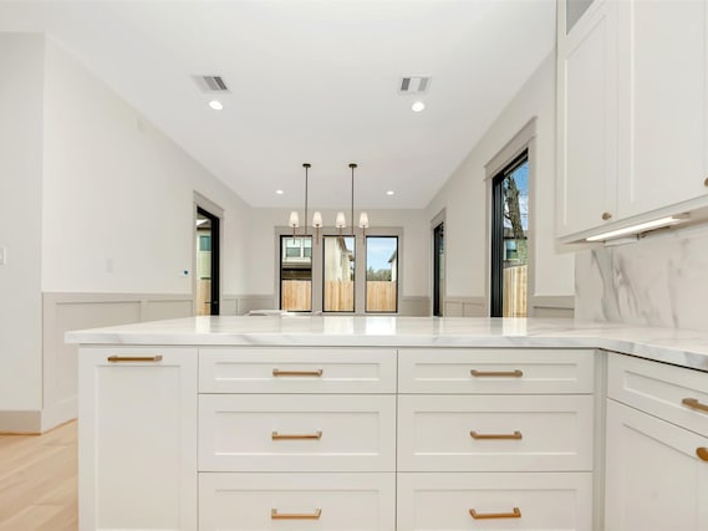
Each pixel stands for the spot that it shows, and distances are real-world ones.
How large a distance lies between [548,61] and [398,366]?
238 centimetres

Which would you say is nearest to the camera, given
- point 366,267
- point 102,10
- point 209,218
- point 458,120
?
point 102,10

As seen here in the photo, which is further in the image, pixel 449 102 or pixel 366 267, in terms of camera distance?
pixel 366 267

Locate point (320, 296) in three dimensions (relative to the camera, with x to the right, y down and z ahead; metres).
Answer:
(-0.66, 0.62, 8.04)

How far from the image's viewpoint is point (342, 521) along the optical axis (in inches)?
53.1

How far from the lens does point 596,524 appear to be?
1.33 meters

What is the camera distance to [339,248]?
8.34 meters

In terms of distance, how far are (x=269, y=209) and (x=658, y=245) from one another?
278 inches

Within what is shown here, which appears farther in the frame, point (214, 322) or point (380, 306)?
point (380, 306)

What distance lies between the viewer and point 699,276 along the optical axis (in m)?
1.47

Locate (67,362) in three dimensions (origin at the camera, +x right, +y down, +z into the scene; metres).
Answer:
(-2.02, 0.69, 2.90)

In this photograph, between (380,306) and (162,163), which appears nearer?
(162,163)

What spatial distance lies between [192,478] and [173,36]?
2.52 m

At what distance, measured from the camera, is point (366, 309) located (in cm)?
818

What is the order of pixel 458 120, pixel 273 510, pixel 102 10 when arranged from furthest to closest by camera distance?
pixel 458 120
pixel 102 10
pixel 273 510

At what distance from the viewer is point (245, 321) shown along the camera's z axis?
178 centimetres

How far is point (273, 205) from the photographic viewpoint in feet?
25.6

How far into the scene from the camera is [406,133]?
410 cm

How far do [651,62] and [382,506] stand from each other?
174 centimetres

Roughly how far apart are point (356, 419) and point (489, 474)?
1.58 ft

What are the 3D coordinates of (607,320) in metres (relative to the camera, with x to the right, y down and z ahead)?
(1.26, 0.27, 1.99)

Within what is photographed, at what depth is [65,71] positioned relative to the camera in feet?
9.31

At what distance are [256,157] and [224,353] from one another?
156 inches
